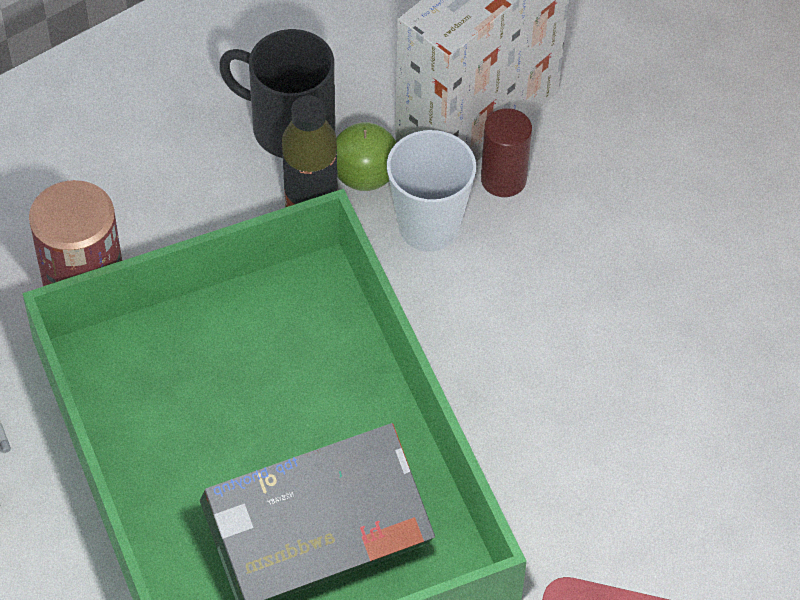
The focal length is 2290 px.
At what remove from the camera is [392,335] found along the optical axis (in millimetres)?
2022

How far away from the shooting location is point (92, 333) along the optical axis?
2.05 meters

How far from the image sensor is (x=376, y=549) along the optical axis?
1.87 meters

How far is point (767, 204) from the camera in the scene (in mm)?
2144

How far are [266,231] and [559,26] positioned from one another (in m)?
0.34

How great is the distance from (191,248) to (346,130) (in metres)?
0.20

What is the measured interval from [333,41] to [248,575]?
0.62m

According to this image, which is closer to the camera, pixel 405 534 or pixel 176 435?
pixel 405 534

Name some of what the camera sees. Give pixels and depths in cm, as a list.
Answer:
- cup (430, 177): 211.0 cm
- bottle (308, 152): 203.0 cm

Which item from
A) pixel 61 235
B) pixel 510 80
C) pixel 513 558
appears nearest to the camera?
pixel 513 558

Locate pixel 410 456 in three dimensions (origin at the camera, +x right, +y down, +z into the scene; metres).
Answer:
(0.009, 0.136, 1.989)

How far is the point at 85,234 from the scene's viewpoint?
1.98 meters

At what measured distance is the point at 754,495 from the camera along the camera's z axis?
6.483 feet

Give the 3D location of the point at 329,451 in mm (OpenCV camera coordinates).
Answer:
(-58, 124, 1883)

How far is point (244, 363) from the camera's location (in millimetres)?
2038

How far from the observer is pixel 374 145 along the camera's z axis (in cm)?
210.4

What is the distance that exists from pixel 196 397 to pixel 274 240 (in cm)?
16.1

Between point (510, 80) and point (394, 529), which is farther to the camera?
point (510, 80)
